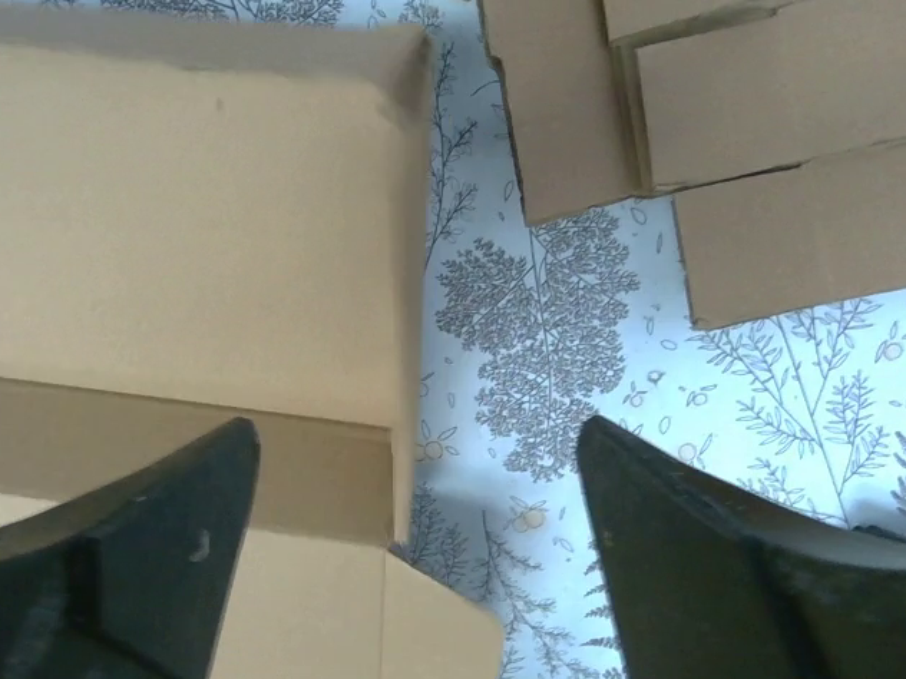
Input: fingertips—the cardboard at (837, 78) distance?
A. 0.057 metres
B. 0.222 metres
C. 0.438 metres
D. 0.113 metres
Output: B
